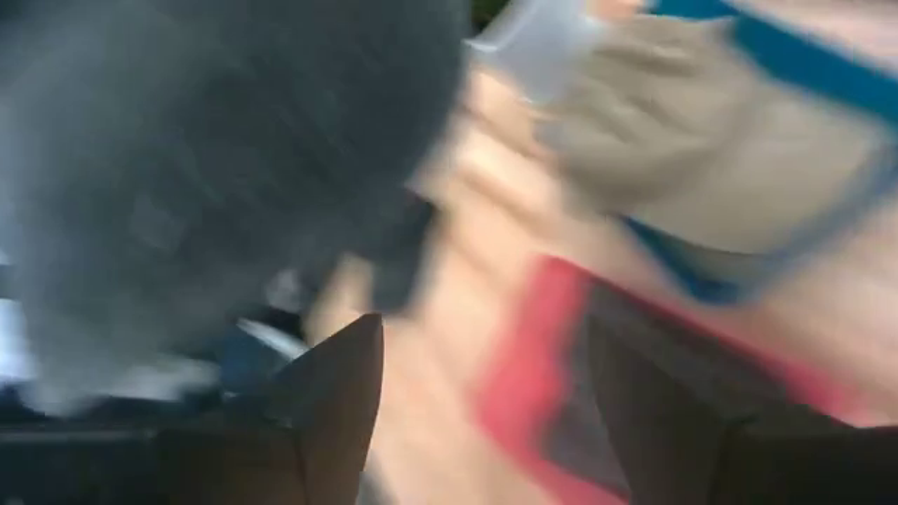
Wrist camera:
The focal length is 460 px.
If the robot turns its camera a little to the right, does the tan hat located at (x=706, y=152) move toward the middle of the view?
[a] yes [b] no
a
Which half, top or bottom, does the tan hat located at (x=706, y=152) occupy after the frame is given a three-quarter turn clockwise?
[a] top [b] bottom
a
